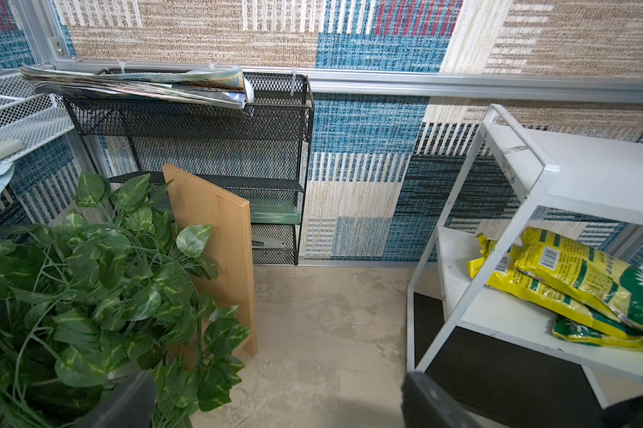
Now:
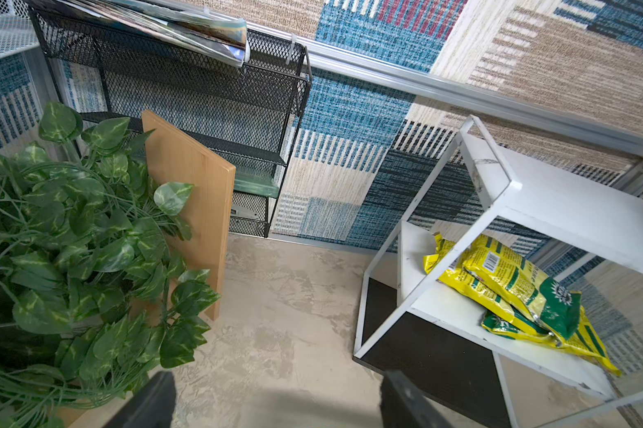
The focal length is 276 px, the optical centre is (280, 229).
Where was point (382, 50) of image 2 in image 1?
[385, 61]
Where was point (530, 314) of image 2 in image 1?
[613, 314]
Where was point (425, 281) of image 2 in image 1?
[471, 289]
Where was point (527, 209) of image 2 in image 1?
[575, 192]
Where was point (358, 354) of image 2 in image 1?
hidden
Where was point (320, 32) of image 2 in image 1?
[319, 59]
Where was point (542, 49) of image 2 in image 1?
[564, 20]
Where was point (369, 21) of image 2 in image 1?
[366, 38]
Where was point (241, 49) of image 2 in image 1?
[240, 93]
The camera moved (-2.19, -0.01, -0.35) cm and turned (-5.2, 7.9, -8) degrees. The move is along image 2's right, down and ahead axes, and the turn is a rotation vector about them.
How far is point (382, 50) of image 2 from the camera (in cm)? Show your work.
Match in image 1: (385, 61)
Lens distortion: small, but non-square pixels can throw off triangulation
Estimated depth ≈ 45.6 cm
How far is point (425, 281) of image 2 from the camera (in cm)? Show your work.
Match in image 1: (471, 289)
Lens distortion: small
With the camera's turn undone = (471, 289) rotated by (5.2, -7.9, 8) degrees = (409, 281)
Parallax in x = 409 - 425 = -16 px
Pixels from centre = 409 - 280 = 129 px
Depth = (focal length × move right - pixels from centre × move ahead) / parallax = (276 × (-2.19) - 129 × (-0.35)) / (-16) = (-604.44 - (-45.15)) / (-16) = -559.29 / (-16) = 35.0 cm
